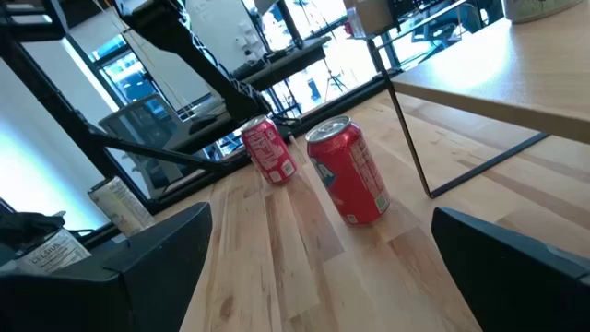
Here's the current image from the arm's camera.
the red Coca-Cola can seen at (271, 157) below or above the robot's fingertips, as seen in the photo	above
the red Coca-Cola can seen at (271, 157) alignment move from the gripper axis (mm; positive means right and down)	-65, 117
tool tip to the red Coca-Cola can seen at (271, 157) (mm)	437
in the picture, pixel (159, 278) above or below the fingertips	below
